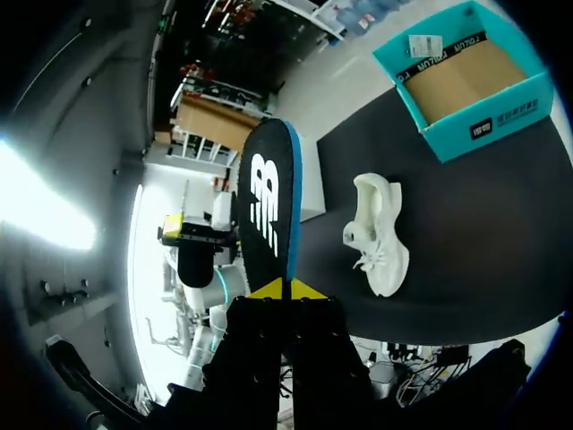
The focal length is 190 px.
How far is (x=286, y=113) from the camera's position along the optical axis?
9.189ft

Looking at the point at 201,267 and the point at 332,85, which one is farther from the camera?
the point at 332,85

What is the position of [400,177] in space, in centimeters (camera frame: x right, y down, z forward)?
(28.4, -8.4, 41.4)

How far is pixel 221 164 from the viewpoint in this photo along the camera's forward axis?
5041 millimetres

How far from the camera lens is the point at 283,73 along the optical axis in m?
3.23

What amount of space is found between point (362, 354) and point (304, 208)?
4.428 ft

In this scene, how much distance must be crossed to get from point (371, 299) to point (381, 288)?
95 millimetres

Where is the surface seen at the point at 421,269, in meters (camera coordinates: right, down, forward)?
(0.299, 0.130, 0.335)

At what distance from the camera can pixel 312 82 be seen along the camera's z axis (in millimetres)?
2257

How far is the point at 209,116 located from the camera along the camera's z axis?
9.509ft

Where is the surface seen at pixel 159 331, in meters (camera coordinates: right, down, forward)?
(-3.208, 2.995, 3.222)

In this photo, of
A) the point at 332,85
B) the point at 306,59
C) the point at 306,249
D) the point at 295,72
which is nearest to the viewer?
the point at 306,249

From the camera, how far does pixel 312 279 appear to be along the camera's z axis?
2.125 ft

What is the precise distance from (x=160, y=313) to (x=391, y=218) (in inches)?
205.06

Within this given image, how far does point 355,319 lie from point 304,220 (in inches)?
16.06

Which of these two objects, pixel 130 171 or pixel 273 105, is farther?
pixel 130 171

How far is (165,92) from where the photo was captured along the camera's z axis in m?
3.29

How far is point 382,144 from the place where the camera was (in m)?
0.47

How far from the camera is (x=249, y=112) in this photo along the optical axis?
3271 millimetres

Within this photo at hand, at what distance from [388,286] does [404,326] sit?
0.426ft

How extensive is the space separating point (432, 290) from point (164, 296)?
1635 mm

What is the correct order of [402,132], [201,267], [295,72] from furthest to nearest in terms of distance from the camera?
1. [295,72]
2. [402,132]
3. [201,267]

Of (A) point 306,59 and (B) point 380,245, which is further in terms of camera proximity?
(A) point 306,59
